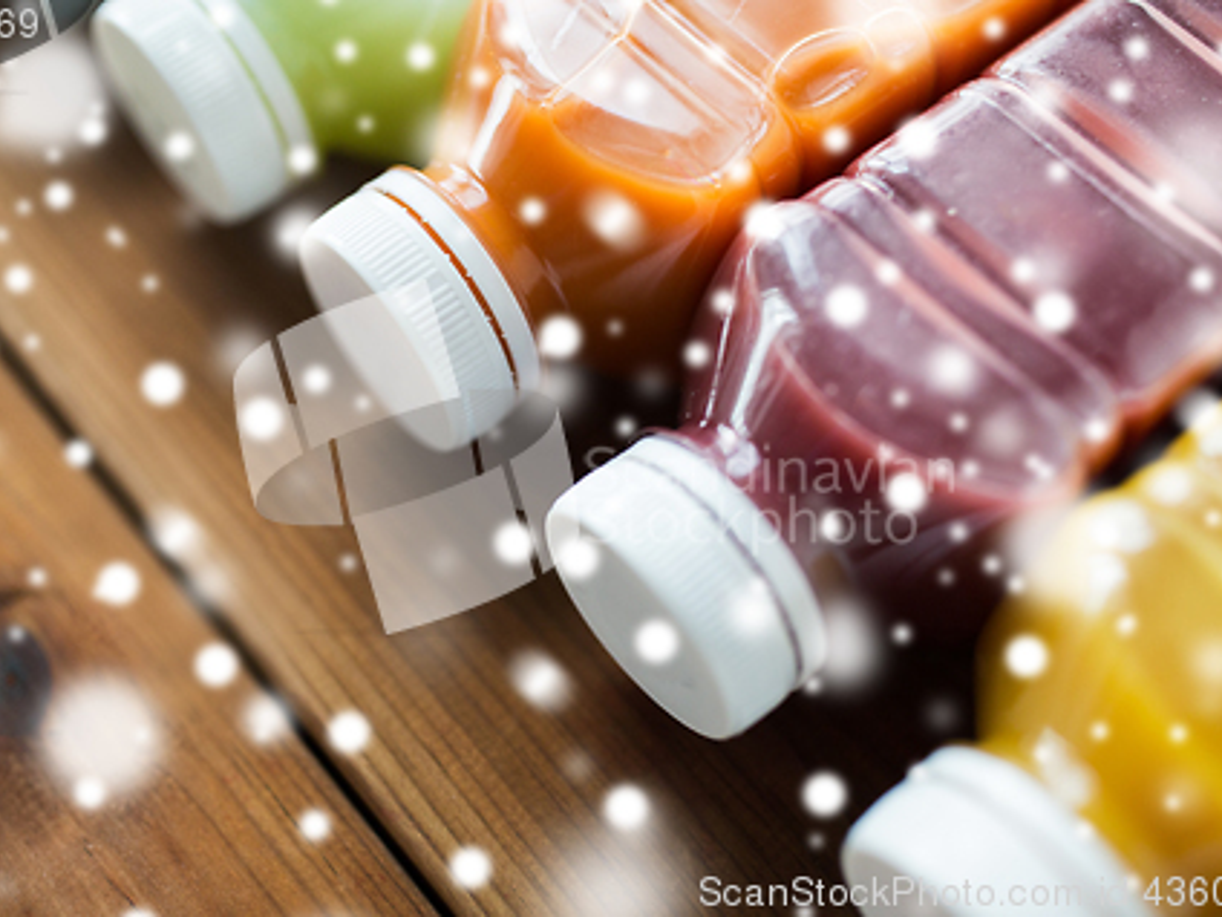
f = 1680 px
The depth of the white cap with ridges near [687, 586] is 20.8 centimeters.
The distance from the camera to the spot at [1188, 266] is 21.7 centimeters.
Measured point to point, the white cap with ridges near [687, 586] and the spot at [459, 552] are 4.8 centimeters apart.
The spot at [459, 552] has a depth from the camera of 24.4 centimeters.
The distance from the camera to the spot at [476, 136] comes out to 24.0 centimeters.
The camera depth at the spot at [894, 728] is 23.5 centimeters.
